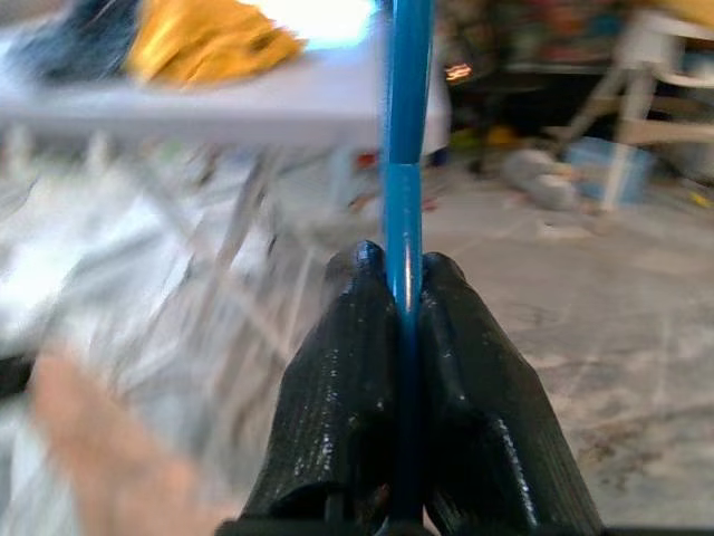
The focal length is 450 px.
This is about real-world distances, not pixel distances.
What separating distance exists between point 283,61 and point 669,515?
3.550 feet

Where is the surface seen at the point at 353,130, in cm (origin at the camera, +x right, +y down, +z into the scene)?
(-0.4, -15.9, 53.6)

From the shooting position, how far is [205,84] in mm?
570

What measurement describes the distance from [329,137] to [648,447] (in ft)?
3.222

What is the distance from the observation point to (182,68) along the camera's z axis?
1.876 feet

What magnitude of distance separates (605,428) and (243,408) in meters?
0.841

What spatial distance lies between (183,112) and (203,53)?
0.372ft

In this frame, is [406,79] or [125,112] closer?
[406,79]

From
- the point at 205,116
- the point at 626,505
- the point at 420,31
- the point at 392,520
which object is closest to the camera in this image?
the point at 392,520

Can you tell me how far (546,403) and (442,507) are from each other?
0.072 ft

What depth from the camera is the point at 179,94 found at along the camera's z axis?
53.4 cm

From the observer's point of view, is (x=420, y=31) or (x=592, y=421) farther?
(x=592, y=421)

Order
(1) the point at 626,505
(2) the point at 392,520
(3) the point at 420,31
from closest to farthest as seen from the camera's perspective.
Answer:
(2) the point at 392,520 < (3) the point at 420,31 < (1) the point at 626,505

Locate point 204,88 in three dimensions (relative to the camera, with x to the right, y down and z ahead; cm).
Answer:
(-18.8, -21.6, 55.5)

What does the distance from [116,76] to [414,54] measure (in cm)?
62.4

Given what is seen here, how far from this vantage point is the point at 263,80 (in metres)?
0.585

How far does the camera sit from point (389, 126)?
9.2cm

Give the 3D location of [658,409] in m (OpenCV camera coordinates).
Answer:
(0.722, 0.347, 1.068)

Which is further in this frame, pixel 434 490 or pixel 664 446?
pixel 664 446

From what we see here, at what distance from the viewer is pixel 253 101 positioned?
522mm

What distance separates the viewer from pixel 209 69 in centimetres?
57.8

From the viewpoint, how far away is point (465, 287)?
0.081 m

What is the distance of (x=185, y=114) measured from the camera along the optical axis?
20.49 inches
